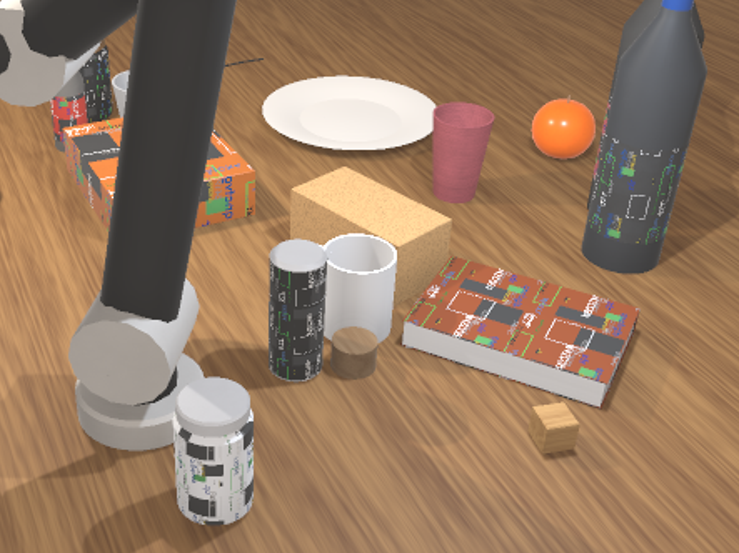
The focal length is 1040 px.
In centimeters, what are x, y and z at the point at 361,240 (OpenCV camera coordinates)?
(-0.9, -3.7, 106.9)

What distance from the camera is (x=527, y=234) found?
1.265 meters

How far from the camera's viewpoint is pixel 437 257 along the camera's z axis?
1140 millimetres

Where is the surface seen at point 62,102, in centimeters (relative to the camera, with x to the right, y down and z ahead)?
(-40.1, -22.8, 133.4)

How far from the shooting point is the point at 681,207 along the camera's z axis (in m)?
1.343

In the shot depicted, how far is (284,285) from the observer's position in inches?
36.93

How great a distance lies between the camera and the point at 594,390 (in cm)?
99.3

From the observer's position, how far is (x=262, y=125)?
4.847ft

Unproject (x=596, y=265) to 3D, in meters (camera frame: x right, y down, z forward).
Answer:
(0.258, -0.012, 1.213)

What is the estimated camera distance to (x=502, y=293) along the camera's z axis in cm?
109.6

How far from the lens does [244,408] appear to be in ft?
2.604

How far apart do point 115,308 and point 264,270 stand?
0.326 meters

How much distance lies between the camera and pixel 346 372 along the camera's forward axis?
100.7 cm
